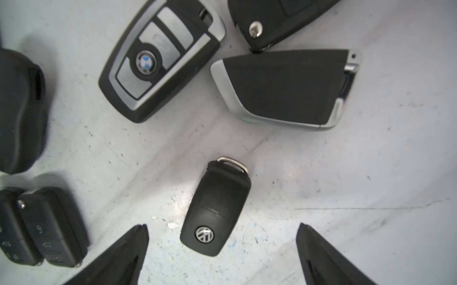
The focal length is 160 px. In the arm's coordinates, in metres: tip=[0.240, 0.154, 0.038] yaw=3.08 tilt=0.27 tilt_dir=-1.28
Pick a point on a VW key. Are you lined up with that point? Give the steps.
VW key: at (217, 209)
Where the gripper would land: (224, 221)
Gap right in the image: about -0.004 m
Gap up in the image: about 0.008 m
Image right, in the arm's axes = (cos(yaw), sin(yaw)) = (cos(3.08), sin(3.08)) = (-0.998, 0.062)
Image up, in the arm's axes = (-sin(yaw), cos(yaw)) = (-0.062, -0.998)
Move = gap right * image right + gap up * image up = -0.004 * (-0.998, 0.062) + 0.008 * (-0.062, -0.998) = (0.003, -0.008) m
Target = tip + move = (0.240, 0.154) + (0.003, -0.008) = (0.243, 0.146) m
Distance to move = sqrt(0.003^2 + (-0.008)^2) = 0.009 m
Lined up (within 0.02 m)? 0.009 < 0.02, so yes
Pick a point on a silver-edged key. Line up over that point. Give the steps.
Silver-edged key: at (284, 89)
Where the gripper would land: (224, 221)
Gap right in the image: about 0.032 m
Gap up in the image: about 0.078 m
Image right, in the arm's axes = (cos(yaw), sin(yaw)) = (cos(3.08), sin(3.08)) = (-0.998, 0.062)
Image up, in the arm's axes = (-sin(yaw), cos(yaw)) = (-0.062, -0.998)
Move = gap right * image right + gap up * image up = 0.032 * (-0.998, 0.062) + 0.078 * (-0.062, -0.998) = (-0.037, -0.076) m
Target = tip + move = (0.240, 0.154) + (-0.037, -0.076) = (0.203, 0.078) m
Distance to move = sqrt((-0.037)^2 + (-0.076)^2) = 0.085 m
Lined up before moving (within 0.02 m)? 0.085 >= 0.02, so no
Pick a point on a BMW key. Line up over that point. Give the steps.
BMW key: at (160, 61)
Where the gripper would land: (224, 221)
Gap right in the image: about -0.035 m
Gap up in the image: about 0.091 m
Image right, in the arm's axes = (cos(yaw), sin(yaw)) = (cos(3.08), sin(3.08)) = (-0.998, 0.062)
Image up, in the arm's axes = (-sin(yaw), cos(yaw)) = (-0.062, -0.998)
Move = gap right * image right + gap up * image up = -0.035 * (-0.998, 0.062) + 0.091 * (-0.062, -0.998) = (0.029, -0.093) m
Target = tip + move = (0.240, 0.154) + (0.029, -0.093) = (0.269, 0.061) m
Distance to move = sqrt(0.029^2 + (-0.093)^2) = 0.097 m
Lined up before moving (within 0.02 m)? 0.097 >= 0.02, so no
